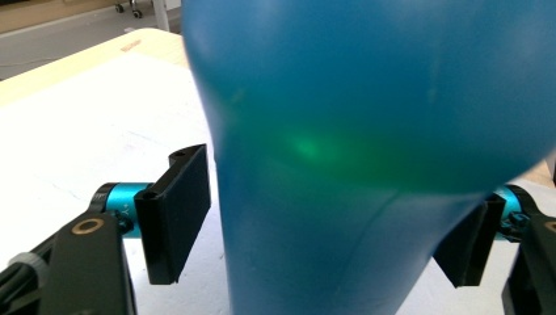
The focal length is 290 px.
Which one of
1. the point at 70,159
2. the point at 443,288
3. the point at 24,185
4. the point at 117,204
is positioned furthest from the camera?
the point at 70,159

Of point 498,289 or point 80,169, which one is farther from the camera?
point 80,169

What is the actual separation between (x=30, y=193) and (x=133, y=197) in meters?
0.187

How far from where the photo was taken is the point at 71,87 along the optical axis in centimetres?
30.8

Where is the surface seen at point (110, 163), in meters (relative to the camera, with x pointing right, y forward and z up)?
(-0.136, 0.229, -0.005)

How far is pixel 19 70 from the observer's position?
1.426 metres

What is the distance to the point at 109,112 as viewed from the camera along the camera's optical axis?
27.8cm

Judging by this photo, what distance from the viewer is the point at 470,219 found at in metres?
0.075

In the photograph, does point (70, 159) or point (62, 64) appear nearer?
point (70, 159)

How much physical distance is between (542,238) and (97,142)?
0.933 feet

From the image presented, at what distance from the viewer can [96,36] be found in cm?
177.6

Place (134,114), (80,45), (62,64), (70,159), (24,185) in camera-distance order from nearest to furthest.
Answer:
(24,185), (70,159), (134,114), (62,64), (80,45)

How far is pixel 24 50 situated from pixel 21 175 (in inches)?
75.66

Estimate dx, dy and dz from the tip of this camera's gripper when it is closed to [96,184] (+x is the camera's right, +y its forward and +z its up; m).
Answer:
(-0.146, 0.099, -0.013)

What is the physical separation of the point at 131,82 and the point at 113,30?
1.916 metres

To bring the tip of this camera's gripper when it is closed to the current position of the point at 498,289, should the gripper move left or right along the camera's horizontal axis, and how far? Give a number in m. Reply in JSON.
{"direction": "right", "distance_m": 0.130}

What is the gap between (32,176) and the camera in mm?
213

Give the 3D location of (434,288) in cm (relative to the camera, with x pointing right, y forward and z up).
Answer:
(9.8, 17.6, -8.1)

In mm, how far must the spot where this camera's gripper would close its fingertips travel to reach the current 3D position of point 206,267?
100

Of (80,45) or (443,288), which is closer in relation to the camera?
(443,288)

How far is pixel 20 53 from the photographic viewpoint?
1552 millimetres

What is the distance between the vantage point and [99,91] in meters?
0.305

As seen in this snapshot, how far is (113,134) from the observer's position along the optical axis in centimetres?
25.5

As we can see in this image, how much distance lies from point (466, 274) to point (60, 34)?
2.331 metres

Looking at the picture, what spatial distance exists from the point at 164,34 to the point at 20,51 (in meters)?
1.689

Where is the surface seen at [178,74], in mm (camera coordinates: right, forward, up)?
(-120, 342, 101)

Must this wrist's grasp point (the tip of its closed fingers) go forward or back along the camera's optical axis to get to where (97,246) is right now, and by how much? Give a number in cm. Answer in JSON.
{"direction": "back", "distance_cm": 5.6}
